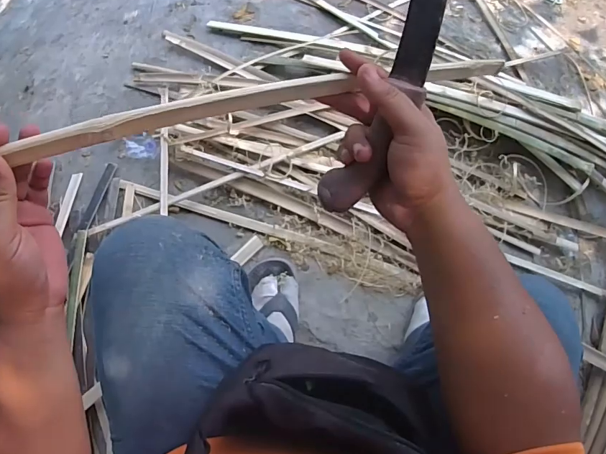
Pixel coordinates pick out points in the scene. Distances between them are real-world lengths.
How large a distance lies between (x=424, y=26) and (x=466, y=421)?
312mm

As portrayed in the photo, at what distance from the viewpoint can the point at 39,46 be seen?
1090 millimetres

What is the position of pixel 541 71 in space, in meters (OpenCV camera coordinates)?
(0.614, -0.375, 0.940)

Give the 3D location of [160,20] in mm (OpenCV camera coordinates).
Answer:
(-375, -586, 1099)

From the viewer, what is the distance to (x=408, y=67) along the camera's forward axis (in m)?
0.333

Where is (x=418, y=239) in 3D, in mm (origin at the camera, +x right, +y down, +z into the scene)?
(95, 9, 353)

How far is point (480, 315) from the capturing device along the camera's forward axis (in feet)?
1.029

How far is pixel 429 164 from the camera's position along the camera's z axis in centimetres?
32.0

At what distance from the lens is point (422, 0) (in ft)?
1.031

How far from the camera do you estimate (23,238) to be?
0.235 meters

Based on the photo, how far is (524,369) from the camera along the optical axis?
29.0 cm

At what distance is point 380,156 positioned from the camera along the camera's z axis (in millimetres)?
345

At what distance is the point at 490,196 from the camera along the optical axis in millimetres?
849
